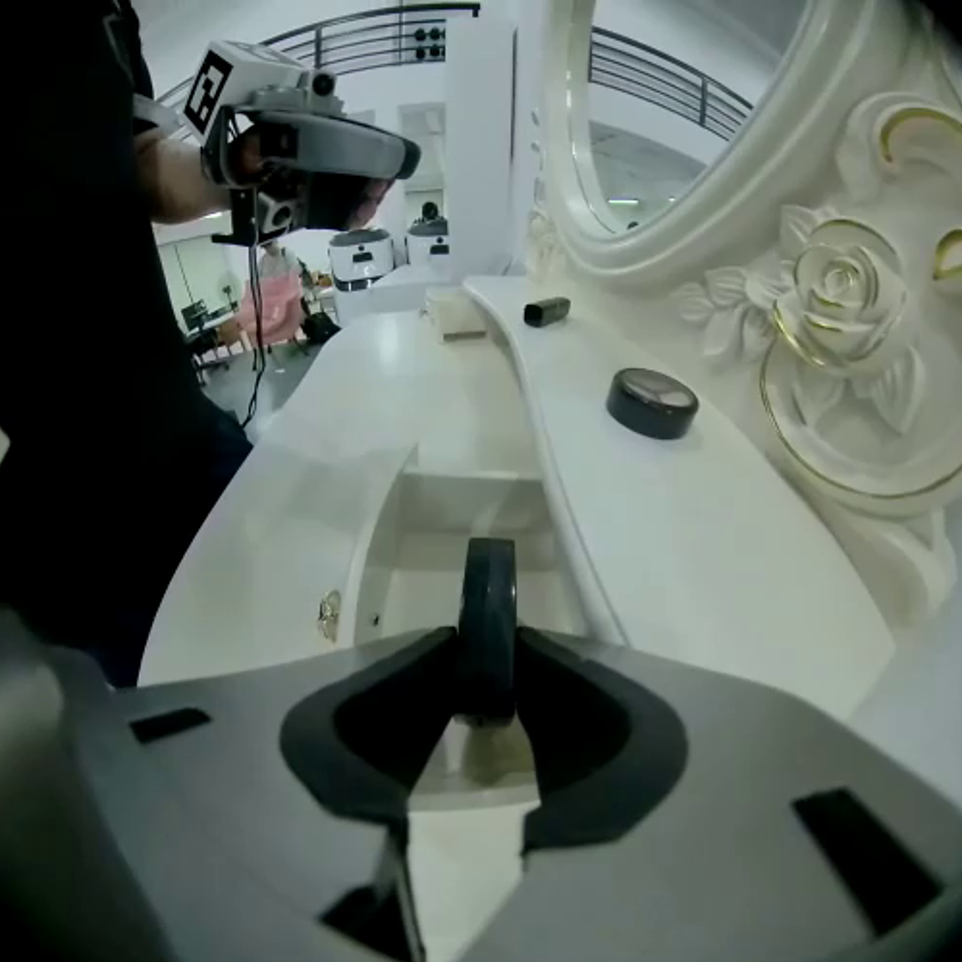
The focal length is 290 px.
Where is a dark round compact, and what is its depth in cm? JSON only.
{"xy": [484, 614], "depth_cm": 10.9}
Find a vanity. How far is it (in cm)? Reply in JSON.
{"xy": [721, 561], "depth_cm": 9.0}
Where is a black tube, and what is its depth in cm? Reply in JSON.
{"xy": [546, 307], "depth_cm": 25.2}
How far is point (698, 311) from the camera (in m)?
0.161
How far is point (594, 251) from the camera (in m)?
0.247
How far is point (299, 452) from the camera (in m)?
0.266
